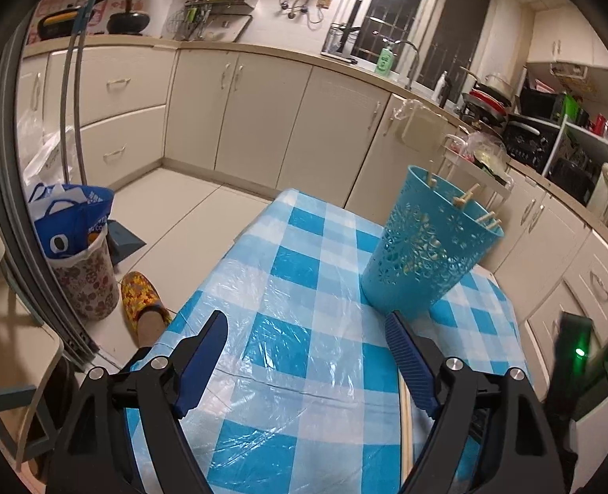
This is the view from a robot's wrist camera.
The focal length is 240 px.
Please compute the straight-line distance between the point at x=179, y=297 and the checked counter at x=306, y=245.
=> approximately 54.6 centimeters
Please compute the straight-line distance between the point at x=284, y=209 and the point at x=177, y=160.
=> approximately 119.1 centimeters
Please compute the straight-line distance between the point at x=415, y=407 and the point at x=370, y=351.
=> approximately 8.0 centimeters
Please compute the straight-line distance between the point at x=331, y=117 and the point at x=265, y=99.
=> approximately 32.8 centimeters
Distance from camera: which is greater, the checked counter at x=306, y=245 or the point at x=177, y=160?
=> the point at x=177, y=160
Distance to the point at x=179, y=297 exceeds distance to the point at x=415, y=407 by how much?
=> approximately 50.0 centimeters
